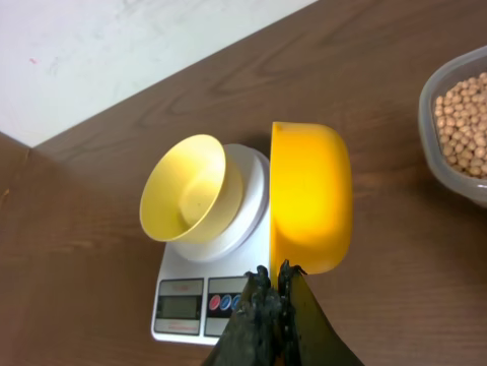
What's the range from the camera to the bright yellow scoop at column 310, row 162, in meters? About 0.113 m.
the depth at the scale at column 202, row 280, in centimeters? About 34.7 cm.
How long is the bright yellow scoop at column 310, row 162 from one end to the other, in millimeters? About 54 mm.
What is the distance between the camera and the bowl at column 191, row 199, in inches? About 15.1 in.
